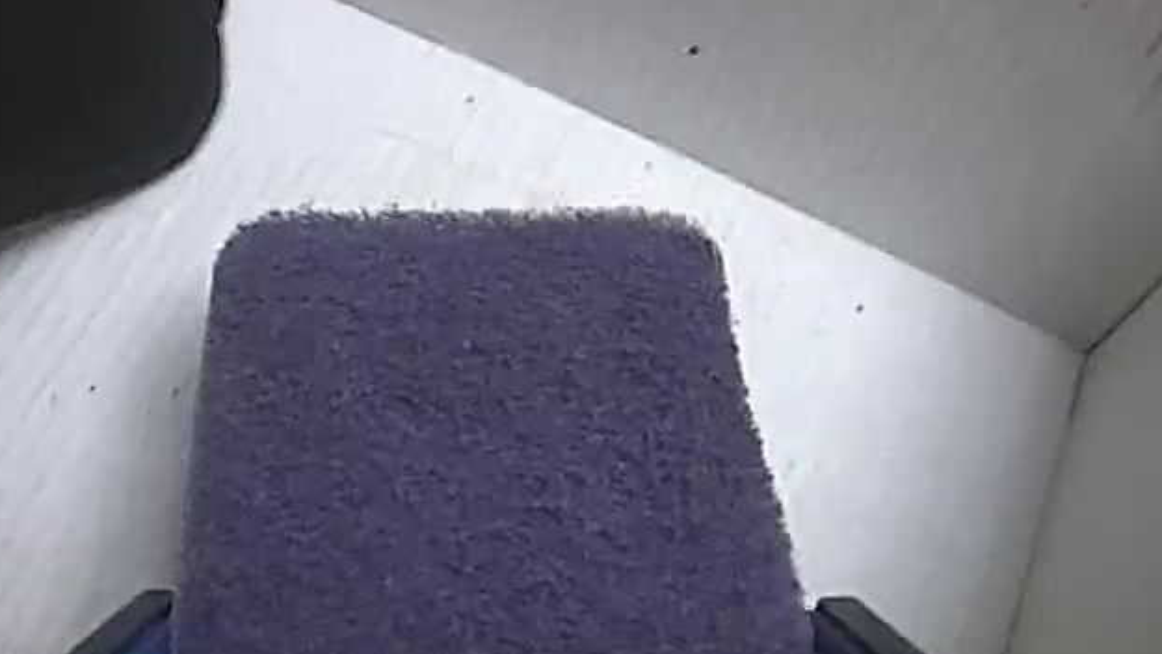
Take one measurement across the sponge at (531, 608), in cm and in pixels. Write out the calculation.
Real span: about 6.3 cm
Opposite edges: (174, 611), (806, 606)
Span in pixels = sqrt((806 - 174)^2 + (611 - 606)^2) = 632 px
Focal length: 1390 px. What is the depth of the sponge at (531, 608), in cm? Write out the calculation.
Distance from the camera = focal length * real span / span in pixels = 1390 * 6.3 / 632 = 13.9 cm
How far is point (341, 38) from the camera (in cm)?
25.4
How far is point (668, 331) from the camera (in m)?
0.160
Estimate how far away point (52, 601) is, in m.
0.195
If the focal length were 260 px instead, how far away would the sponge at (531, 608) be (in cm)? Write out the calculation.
Distance from the camera = focal length * real span / span in pixels = 260 * 6.3 / 632 = 2.6 cm
